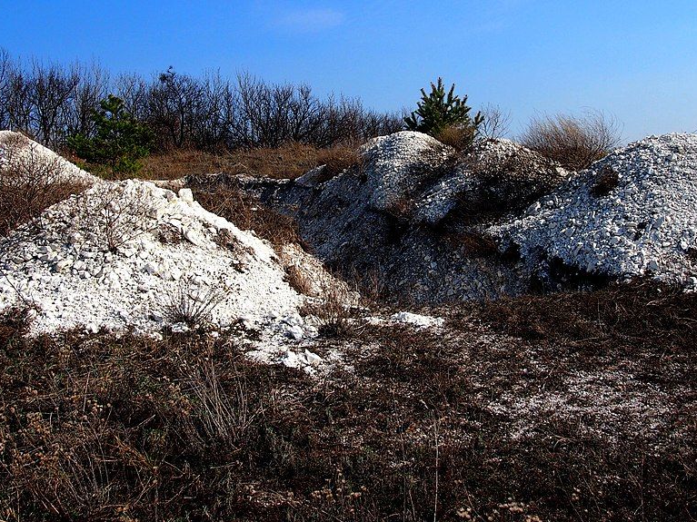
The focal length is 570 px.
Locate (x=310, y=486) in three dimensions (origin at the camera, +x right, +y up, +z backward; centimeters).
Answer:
(-21, -126, -320)

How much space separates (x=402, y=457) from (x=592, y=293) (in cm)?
380

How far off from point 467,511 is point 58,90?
34500 mm

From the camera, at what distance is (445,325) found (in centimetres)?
579

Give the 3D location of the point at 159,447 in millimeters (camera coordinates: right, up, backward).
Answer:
(-1152, -1139, -3550)

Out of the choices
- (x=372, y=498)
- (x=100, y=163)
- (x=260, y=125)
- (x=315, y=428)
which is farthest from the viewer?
(x=260, y=125)

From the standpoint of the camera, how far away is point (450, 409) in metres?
4.06

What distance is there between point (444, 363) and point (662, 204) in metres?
4.59

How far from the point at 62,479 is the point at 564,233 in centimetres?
669

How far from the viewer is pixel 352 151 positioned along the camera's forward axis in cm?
1423

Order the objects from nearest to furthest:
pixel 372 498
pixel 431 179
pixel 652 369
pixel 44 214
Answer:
1. pixel 372 498
2. pixel 652 369
3. pixel 44 214
4. pixel 431 179

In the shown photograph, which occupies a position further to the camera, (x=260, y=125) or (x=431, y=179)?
(x=260, y=125)

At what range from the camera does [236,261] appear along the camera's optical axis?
7.11 metres

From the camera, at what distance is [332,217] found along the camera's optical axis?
1169cm

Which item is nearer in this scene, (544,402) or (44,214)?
(544,402)

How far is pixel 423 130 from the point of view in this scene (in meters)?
15.1

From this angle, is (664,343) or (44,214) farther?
(44,214)

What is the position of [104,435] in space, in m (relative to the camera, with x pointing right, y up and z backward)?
(-1.47, -1.06, -3.55)

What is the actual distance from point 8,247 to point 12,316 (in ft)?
4.16

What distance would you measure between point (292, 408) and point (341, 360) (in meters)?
0.98

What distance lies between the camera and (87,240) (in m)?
6.44

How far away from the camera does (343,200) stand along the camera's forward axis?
12.0 m

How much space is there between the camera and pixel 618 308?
571 centimetres
